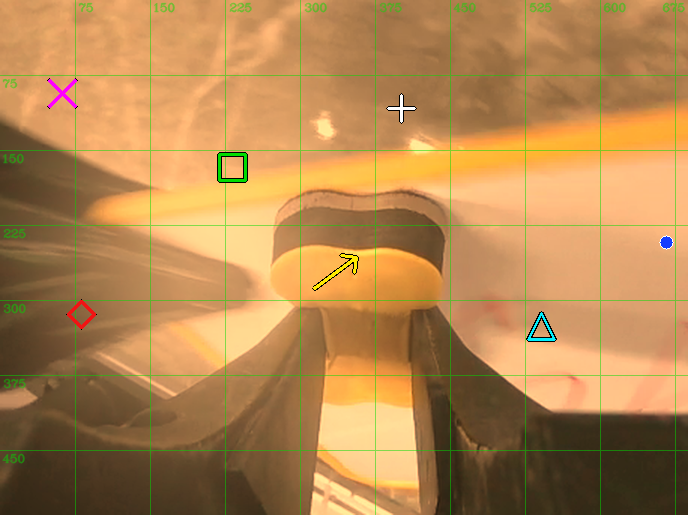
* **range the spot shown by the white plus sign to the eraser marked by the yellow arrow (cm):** 18
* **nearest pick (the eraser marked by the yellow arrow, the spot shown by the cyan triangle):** eraser marked by the yellow arrow
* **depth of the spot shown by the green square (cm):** 35
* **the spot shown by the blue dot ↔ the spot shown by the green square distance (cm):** 28
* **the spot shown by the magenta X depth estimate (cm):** 41
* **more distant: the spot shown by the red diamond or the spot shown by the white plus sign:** spot shown by the white plus sign
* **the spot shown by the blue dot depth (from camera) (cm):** 11
